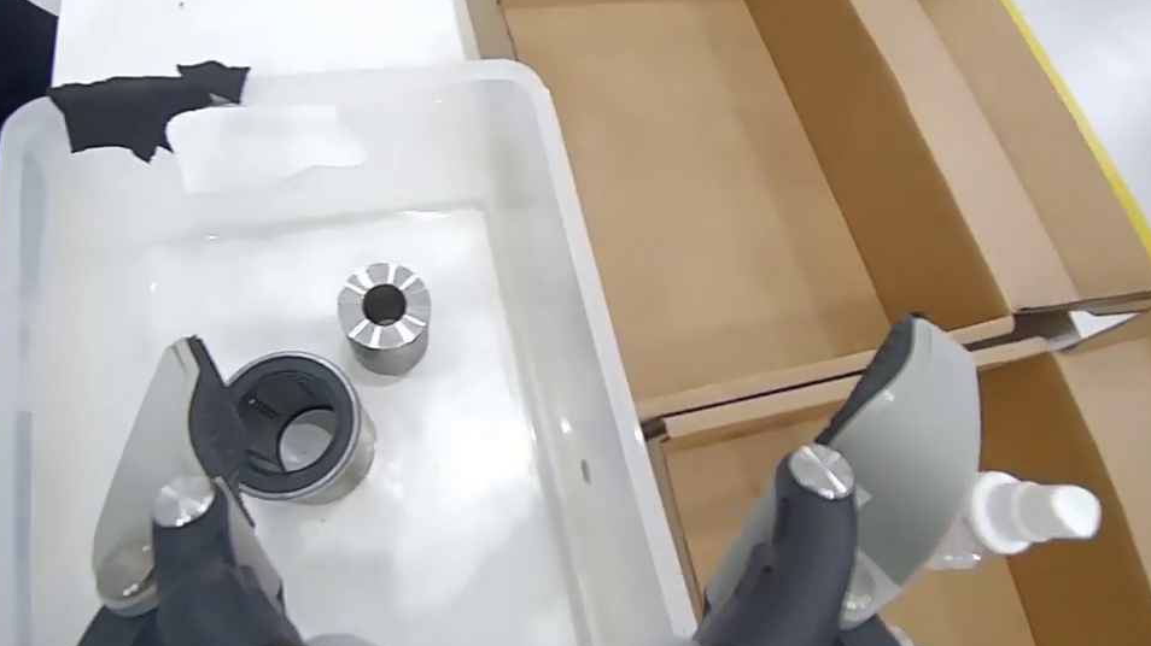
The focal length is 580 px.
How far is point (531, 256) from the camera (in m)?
0.262
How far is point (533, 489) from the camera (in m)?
0.271
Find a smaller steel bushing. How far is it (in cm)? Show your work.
Pixel: (384, 342)
Edges: (339, 319), (428, 319)
Size in the image = 428 - 339 = 89 px
Real size ≈ 3.6 cm
Distance from the camera = focal length × real size / size in the image = 580 × 3.6 / 89 = 23.5 cm
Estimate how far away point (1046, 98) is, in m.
0.424
